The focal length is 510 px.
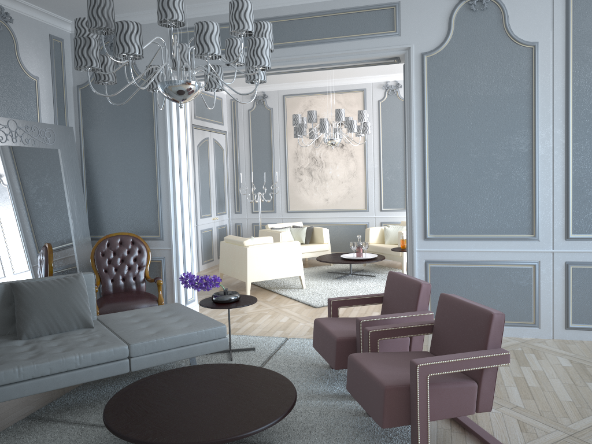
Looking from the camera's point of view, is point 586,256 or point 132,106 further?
point 132,106

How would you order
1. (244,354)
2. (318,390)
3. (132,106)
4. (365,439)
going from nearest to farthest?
(365,439), (318,390), (244,354), (132,106)

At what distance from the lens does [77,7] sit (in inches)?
170

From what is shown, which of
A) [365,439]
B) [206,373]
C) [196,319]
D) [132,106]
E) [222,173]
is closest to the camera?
[365,439]

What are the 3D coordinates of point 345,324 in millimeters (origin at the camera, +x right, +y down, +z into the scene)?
(301, 675, 3119)

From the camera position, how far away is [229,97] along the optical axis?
8.24m

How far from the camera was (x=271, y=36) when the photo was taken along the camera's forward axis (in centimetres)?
267

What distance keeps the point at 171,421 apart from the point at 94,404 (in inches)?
38.2

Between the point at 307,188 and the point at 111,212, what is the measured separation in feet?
12.4

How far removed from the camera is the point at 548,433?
2433 mm

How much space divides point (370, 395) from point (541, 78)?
272 centimetres

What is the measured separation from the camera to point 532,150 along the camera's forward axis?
377cm

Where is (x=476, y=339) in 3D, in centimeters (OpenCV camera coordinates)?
(82, 57, 232)

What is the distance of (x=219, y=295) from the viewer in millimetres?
3614

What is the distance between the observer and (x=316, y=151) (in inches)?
312

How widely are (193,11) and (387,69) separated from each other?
3.46 meters

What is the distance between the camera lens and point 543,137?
3741 millimetres

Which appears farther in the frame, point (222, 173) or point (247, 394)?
point (222, 173)

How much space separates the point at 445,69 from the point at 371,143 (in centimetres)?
379

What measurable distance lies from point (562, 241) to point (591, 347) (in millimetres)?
764

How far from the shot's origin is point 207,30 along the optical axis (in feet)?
7.21

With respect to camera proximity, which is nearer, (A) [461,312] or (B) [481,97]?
(A) [461,312]

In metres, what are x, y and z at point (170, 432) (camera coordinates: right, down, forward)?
(-0.51, 0.88, 2.06)
